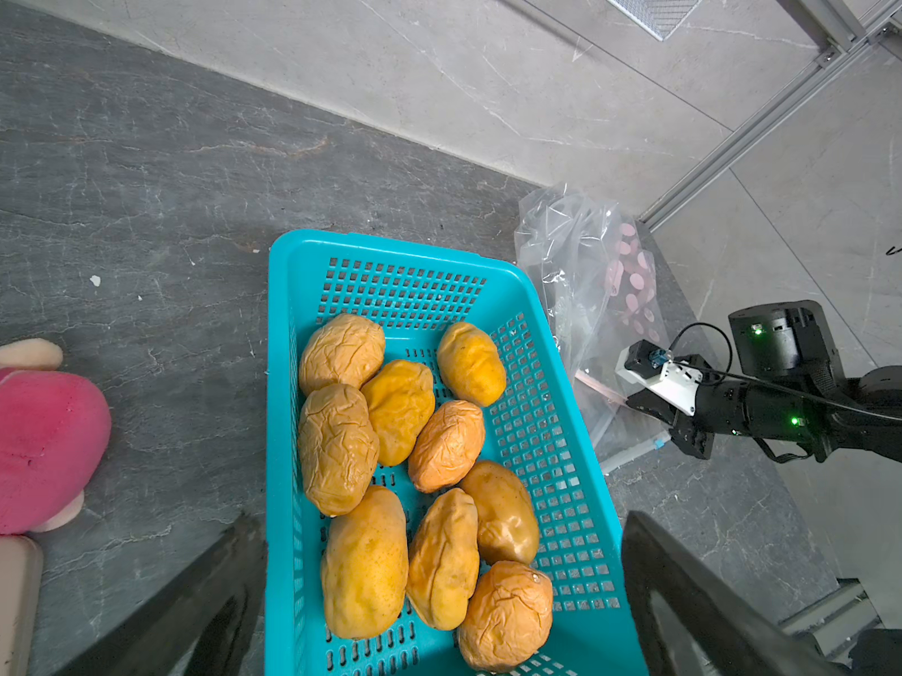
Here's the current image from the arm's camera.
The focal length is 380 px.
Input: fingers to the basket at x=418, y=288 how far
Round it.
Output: 31 cm
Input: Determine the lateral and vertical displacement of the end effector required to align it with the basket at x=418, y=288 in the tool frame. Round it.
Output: left: 3 cm / down: 6 cm
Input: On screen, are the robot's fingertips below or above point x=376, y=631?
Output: above
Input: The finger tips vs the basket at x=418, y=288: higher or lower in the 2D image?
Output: lower
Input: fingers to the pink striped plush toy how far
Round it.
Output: 27 cm
